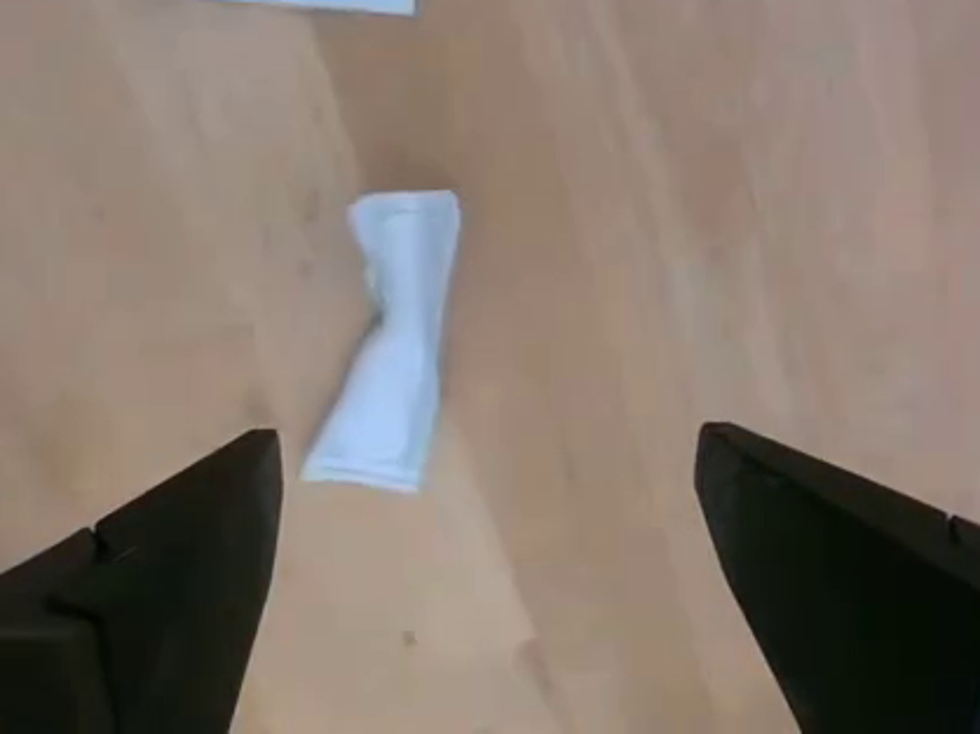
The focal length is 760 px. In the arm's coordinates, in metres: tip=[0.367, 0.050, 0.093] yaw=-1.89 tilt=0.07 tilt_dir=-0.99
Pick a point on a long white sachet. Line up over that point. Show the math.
Long white sachet: at (390, 336)
Spot straight below the gripper: (438, 292)
Error right in the image ≈ -0.013 m
Error up in the image ≈ -0.013 m
Image right, in the arm's axes = (cos(yaw), sin(yaw)) = (cos(-1.89), sin(-1.89)) = (-0.314, -0.949)
Image up, in the arm's axes = (-sin(yaw), cos(yaw)) = (0.949, -0.314)
Move = error right * image right + error up * image up = -0.013 * (-0.314, -0.949) + (-0.013) * (0.949, -0.314) = (-0.008, 0.016) m
Target = tip + move = (0.367, 0.050) + (-0.008, 0.016) = (0.359, 0.066) m
Distance to move = sqrt((-0.008)^2 + 0.016^2) = 0.018 m
Already lined up (within 0.02 m)? 0.018 < 0.02, so yes
